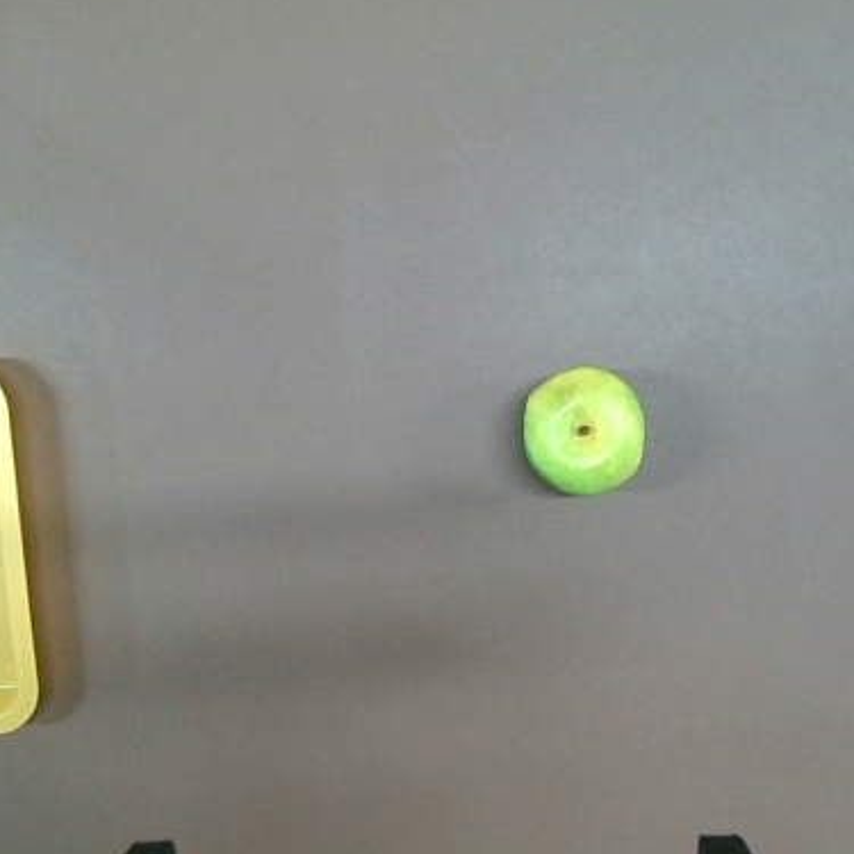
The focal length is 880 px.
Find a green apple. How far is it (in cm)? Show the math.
Position in the image: (586, 415)
Edges: (584, 367), (584, 495)
Size in pixels = 495 − 367 = 128 px
True size ≈ 7.6 cm
Distance from the camera = focal length × true size / size in pixels = 880 × 7.6 / 128 = 52.2 cm
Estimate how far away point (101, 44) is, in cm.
55.9
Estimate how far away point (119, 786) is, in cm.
65.8
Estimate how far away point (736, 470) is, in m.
0.59
